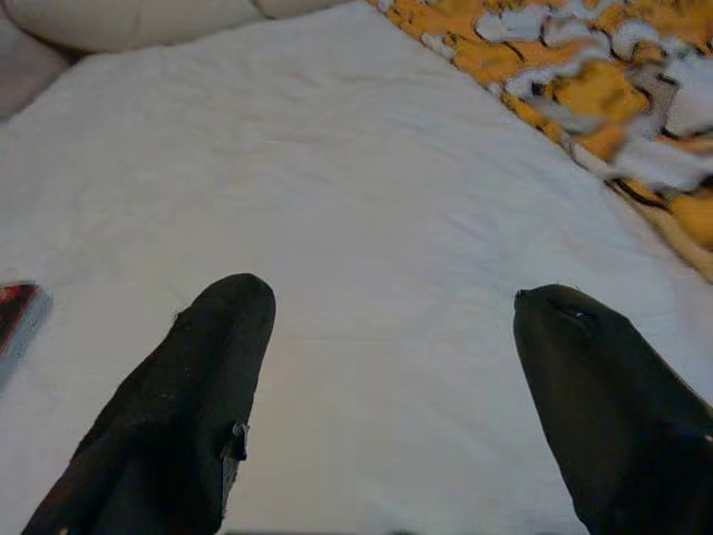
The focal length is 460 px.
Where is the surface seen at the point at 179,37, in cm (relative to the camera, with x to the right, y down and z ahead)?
(-40.4, -51.2, 99.9)

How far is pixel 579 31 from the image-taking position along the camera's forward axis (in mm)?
669

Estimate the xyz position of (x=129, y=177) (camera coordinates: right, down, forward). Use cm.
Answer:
(-28.0, -10.9, 54.3)

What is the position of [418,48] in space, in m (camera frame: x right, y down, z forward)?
(0.093, -0.363, 0.748)

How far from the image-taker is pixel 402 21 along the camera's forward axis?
85.4cm

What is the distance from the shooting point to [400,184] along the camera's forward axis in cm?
45.8

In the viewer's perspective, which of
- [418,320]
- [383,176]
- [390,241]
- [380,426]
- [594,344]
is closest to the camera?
[594,344]

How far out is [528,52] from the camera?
2.139ft

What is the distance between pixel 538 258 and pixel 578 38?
18.41 inches

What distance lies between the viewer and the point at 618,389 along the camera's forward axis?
6.6cm

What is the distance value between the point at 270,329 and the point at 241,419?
0.087ft

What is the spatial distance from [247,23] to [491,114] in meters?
0.73

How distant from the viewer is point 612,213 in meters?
0.39

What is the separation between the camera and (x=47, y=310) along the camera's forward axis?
37.9cm

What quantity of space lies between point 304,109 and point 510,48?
326 millimetres

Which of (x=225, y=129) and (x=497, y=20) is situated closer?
(x=225, y=129)

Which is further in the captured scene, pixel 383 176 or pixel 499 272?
pixel 383 176

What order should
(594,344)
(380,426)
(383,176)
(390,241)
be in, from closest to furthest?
(594,344) → (380,426) → (390,241) → (383,176)

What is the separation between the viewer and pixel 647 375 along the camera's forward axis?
65 mm

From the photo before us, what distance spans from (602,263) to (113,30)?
1083mm

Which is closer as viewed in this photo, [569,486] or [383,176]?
[569,486]

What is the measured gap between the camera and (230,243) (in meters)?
0.42

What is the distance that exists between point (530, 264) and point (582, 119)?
0.768 ft
